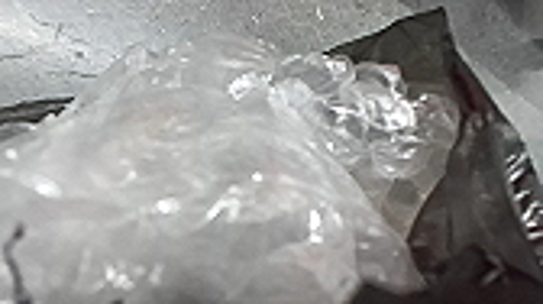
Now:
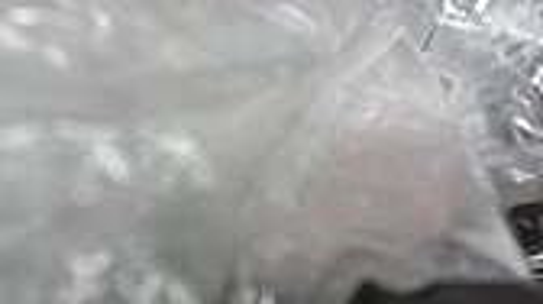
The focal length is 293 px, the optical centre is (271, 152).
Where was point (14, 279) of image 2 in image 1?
out of view
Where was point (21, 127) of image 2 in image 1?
out of view
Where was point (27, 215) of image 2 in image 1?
out of view
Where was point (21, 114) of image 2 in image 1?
out of view
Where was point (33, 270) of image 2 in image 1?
out of view
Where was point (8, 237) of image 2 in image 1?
out of view
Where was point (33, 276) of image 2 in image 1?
out of view
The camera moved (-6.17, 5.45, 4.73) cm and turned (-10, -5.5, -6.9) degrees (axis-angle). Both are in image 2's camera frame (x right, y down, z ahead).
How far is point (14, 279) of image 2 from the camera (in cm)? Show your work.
In image 1: out of view, so can't triangulate
Depth by eye ~ 7.9 cm
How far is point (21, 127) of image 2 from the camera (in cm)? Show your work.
In image 1: out of view, so can't triangulate
Depth by eye ~ 9.4 cm
